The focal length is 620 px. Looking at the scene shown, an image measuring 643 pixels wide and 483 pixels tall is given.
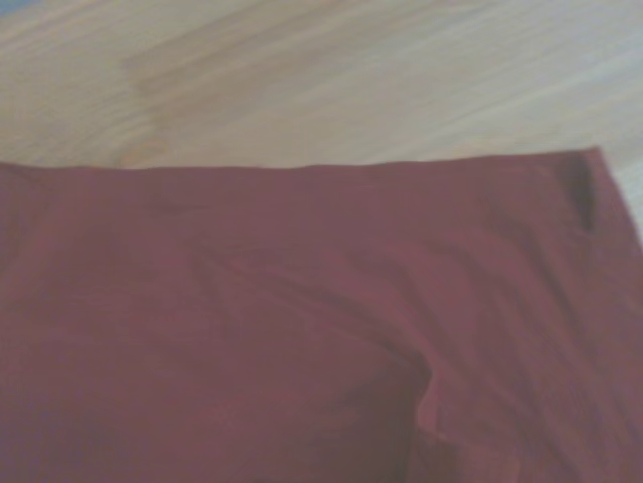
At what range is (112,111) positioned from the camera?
0.254 metres

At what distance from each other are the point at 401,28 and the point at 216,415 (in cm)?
17.2

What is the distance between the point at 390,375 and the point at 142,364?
0.087 metres

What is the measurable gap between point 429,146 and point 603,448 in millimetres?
124

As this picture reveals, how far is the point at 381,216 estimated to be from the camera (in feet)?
0.781

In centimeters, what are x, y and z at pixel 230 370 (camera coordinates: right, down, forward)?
(-3.1, 4.5, 21.8)

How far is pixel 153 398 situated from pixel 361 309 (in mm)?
78

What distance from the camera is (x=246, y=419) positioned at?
0.212 meters

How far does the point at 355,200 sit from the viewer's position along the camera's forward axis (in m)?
0.240

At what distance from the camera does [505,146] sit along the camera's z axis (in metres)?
0.244

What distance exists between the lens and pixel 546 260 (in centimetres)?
23.2

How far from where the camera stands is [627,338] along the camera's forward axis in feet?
0.717

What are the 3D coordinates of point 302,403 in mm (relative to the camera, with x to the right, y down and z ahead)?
(-6, 55, 214)

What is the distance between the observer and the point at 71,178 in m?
0.246

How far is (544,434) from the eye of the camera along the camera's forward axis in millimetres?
207

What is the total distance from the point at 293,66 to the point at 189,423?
0.481ft

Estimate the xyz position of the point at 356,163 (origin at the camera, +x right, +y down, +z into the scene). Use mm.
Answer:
(14, -32, 245)

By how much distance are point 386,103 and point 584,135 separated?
78mm
